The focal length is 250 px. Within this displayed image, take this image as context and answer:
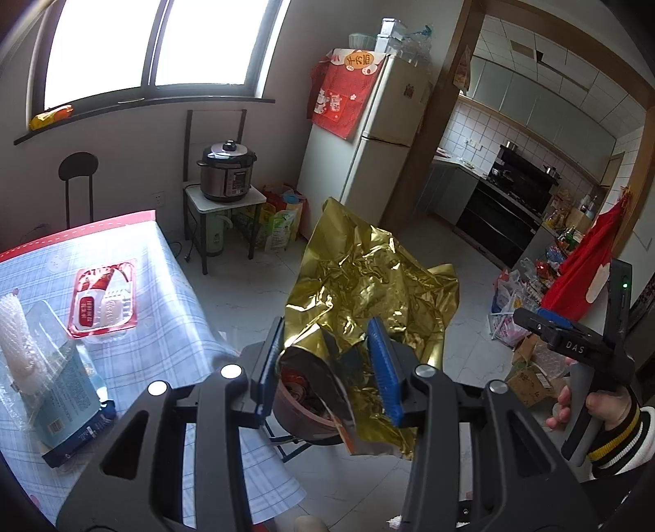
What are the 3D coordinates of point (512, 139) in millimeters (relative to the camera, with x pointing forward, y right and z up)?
(2309, 2379, 1592)

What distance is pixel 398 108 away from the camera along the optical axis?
1.181 meters

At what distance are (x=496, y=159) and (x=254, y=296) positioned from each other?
10.482ft

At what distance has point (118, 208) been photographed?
1035 millimetres

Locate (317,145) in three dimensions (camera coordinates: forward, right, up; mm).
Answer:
(1481, -67, 741)

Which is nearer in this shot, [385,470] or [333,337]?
[333,337]

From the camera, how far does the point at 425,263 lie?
208.1 centimetres

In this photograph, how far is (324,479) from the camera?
0.700m

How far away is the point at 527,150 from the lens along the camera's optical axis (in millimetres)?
2212

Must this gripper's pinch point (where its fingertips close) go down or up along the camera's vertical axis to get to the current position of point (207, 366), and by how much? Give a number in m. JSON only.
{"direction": "down", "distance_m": 0.087}

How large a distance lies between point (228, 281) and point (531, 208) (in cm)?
322.3

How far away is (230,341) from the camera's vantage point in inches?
42.52

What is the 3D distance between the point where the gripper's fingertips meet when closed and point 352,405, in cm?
4.3

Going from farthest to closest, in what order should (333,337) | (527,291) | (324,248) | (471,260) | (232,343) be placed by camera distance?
1. (471,260)
2. (527,291)
3. (232,343)
4. (324,248)
5. (333,337)

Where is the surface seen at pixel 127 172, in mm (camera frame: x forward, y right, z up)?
(961, -1069, 483)

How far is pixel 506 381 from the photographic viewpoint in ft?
4.000

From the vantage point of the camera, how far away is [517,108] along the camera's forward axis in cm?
190.3

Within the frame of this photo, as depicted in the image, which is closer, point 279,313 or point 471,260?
point 279,313

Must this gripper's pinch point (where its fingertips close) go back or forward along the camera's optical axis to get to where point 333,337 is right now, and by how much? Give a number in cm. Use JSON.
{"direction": "back", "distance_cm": 2.2}

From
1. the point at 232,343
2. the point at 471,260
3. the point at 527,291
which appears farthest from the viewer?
the point at 471,260

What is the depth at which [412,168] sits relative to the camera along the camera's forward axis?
1.647 m

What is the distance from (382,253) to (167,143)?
1.424 meters

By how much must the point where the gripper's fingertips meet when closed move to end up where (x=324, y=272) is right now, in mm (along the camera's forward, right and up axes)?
(3, -1, 29)

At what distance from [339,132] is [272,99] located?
1.616 ft

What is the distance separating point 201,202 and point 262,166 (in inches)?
24.40

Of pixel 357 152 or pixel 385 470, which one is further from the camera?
pixel 357 152

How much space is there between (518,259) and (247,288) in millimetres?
2837
